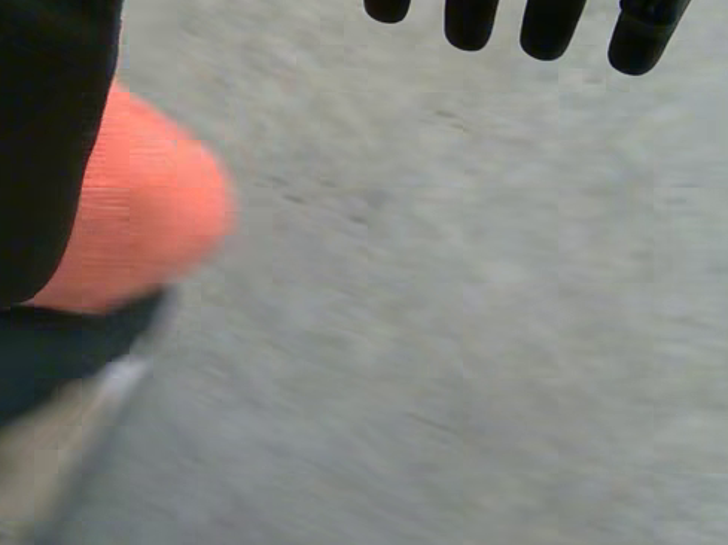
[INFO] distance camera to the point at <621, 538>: 30.3 inches
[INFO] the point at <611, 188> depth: 24.9 inches
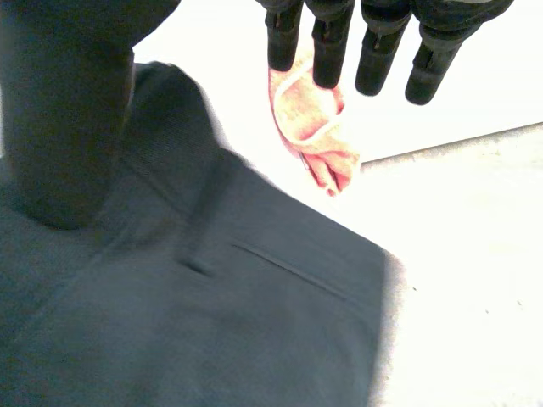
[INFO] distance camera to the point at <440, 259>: 25.8 inches
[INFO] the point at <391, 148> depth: 32.9 inches
